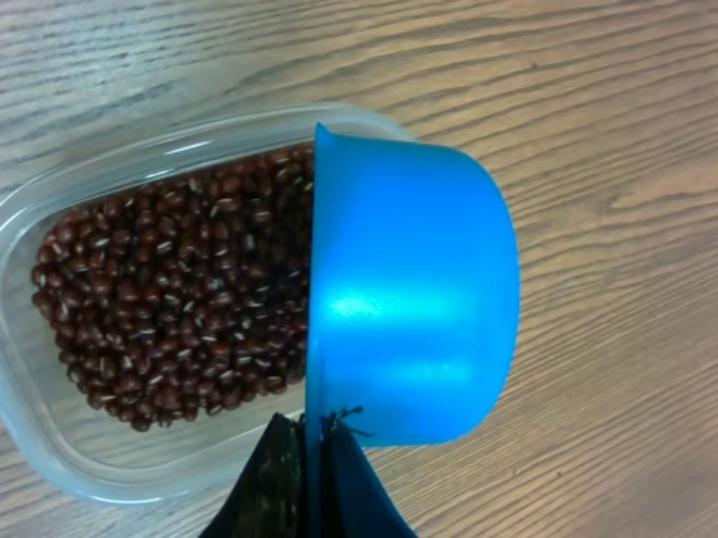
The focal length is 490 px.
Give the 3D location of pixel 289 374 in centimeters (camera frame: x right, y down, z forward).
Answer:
(-2.8, 4.2, 19.1)

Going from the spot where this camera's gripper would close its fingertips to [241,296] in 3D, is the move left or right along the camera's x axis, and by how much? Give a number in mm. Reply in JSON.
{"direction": "left", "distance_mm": 35}

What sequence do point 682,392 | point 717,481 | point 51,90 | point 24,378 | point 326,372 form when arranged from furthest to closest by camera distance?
point 717,481, point 682,392, point 51,90, point 24,378, point 326,372

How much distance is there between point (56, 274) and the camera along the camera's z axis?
0.16 metres

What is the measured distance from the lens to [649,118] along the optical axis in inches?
12.68

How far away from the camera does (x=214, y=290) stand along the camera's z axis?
0.17 meters

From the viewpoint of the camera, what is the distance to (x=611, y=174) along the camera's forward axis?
1.045 ft

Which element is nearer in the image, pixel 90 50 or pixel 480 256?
pixel 480 256

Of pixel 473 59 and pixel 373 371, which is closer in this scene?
pixel 373 371

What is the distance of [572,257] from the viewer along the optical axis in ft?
1.05

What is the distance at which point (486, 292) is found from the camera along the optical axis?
0.10 meters

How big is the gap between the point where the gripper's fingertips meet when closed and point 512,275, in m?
0.05

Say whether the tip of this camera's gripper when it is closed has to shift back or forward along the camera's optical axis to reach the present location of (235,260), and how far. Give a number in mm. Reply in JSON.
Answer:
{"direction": "forward", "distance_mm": 80}

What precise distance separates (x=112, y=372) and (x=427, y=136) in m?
0.19

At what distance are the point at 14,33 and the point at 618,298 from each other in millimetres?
373

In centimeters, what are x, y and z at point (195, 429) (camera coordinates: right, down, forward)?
(-8.2, 8.1, 23.7)

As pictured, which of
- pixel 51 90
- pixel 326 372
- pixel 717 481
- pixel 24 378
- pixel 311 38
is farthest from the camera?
pixel 717 481

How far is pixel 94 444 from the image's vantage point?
216mm

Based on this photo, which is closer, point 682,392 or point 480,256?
point 480,256

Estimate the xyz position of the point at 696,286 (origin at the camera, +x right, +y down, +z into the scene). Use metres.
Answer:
(0.252, 0.013, 0.382)

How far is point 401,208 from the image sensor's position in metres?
0.10

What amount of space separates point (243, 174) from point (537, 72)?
0.19 m

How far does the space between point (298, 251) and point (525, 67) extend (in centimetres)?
18.0

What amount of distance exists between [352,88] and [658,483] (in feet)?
1.36

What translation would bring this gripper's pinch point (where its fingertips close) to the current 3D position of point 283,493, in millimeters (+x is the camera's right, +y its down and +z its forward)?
(-2, -5, -31)

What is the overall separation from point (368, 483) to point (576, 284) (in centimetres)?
29.7

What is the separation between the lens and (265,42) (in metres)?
0.21
